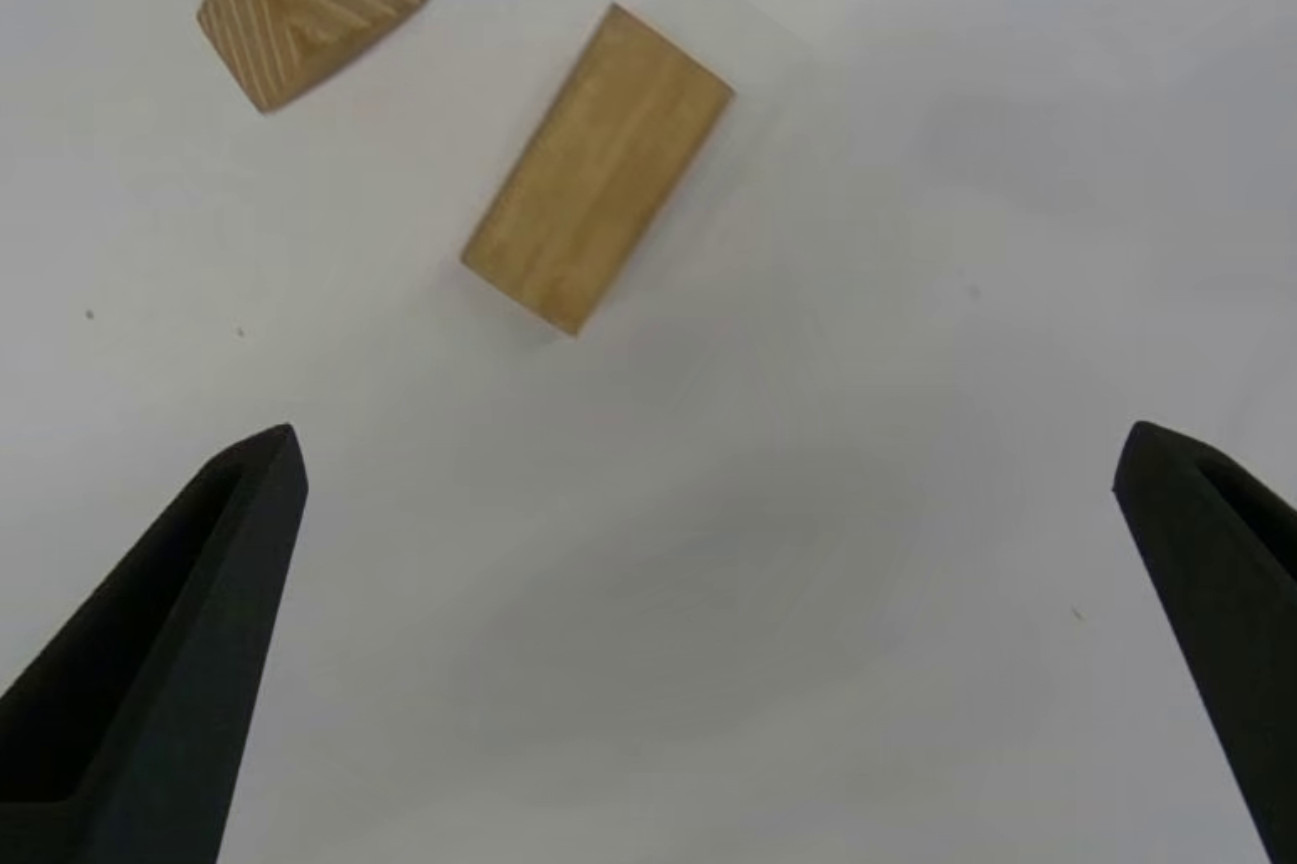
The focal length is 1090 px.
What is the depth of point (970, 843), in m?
0.31
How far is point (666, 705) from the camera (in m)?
0.29
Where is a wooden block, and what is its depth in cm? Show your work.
Position in the image: (641, 99)
Endpoints: (515, 298), (674, 47)
Size in the image = √((674 - 515)² + (298 - 47)²) = 297 px
True size ≈ 5.9 cm
Depth = focal length · true size / size in the image = 1090 · 5.9 / 297 = 21.7 cm
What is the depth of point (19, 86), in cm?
24.8
